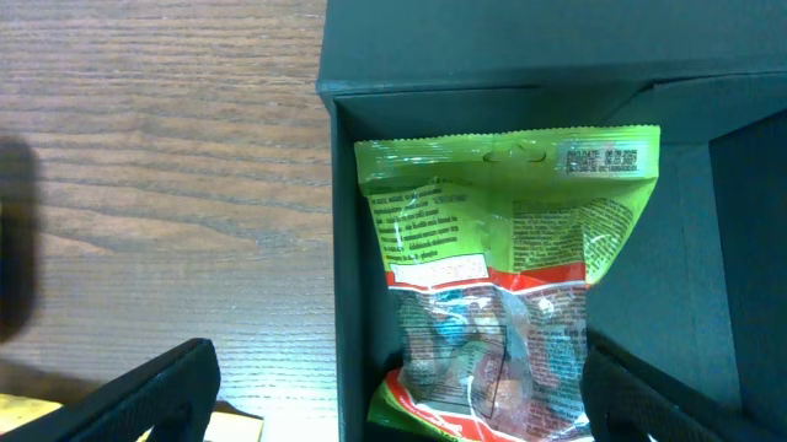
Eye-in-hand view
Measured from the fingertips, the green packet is 10 cm away.
